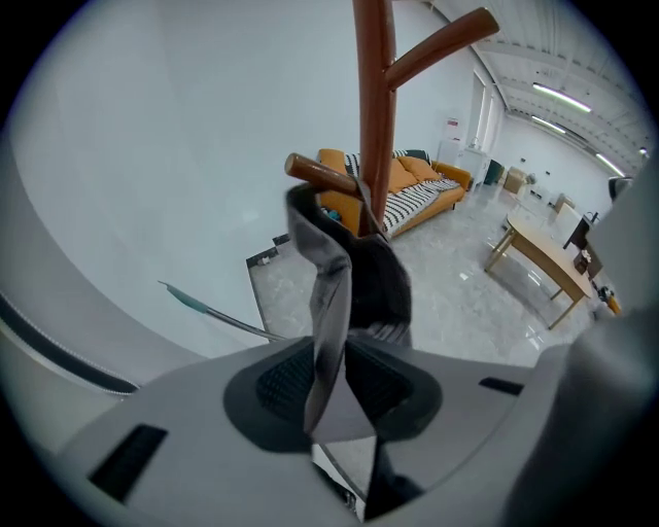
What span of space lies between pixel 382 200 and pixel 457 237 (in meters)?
1.767

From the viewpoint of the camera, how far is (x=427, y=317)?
867mm

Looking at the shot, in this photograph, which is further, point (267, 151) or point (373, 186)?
point (267, 151)

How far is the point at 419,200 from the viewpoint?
1.107 m

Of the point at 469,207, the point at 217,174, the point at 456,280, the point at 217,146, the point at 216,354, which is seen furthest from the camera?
the point at 469,207

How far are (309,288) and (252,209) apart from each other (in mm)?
731

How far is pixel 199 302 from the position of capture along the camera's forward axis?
27.7cm

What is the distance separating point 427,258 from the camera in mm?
1182

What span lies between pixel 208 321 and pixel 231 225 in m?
0.961

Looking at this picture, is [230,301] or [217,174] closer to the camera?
[230,301]

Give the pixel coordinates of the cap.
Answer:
(361, 278)

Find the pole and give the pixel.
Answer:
(373, 113)

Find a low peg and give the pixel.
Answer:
(320, 172)

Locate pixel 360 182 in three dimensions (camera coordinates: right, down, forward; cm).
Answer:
(3.1, -8.2, 14.3)

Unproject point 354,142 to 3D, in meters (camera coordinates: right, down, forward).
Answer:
(0.216, -1.066, 1.140)

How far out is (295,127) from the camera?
2.768 ft

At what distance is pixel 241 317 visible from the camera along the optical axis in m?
0.541

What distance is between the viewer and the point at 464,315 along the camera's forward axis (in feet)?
2.736

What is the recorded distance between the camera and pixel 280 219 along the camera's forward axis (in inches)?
49.47

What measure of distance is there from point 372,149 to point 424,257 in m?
1.311
